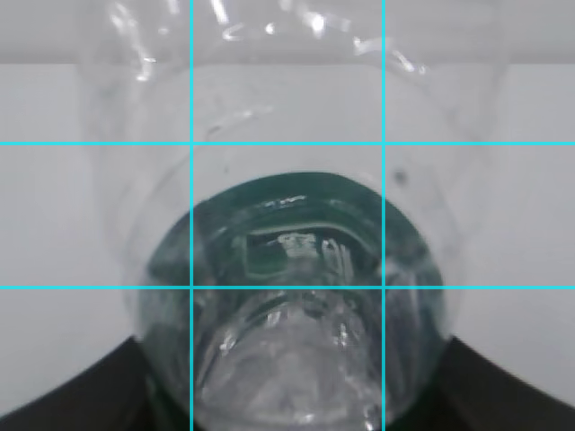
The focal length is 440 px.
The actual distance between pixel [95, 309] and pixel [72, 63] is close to 269 millimetres.
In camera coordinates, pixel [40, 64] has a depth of 368 millimetres.
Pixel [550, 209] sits 212 millimetres from the camera.
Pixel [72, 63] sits 367 millimetres from the camera.
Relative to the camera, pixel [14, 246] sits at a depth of 201 millimetres.
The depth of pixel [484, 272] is 182 millimetres.
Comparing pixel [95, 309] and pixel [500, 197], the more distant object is pixel [500, 197].
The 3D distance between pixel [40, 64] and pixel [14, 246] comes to 229 millimetres.
